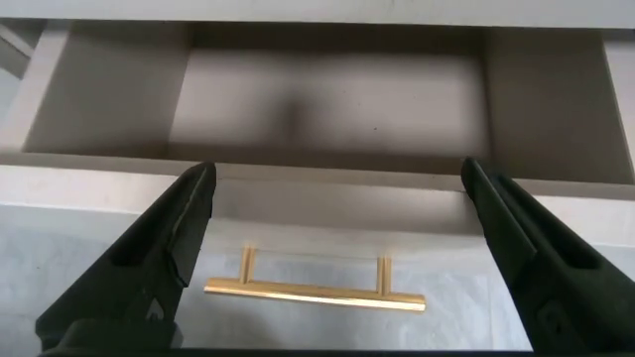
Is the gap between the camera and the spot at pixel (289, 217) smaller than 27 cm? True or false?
True.
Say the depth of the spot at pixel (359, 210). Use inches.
5.3 in.
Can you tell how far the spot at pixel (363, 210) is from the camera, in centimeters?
13.5 cm.
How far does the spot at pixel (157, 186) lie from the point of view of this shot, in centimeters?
14.0 cm.
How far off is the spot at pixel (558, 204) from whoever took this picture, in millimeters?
128 mm.
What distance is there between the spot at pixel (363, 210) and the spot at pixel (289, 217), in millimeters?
32 mm.
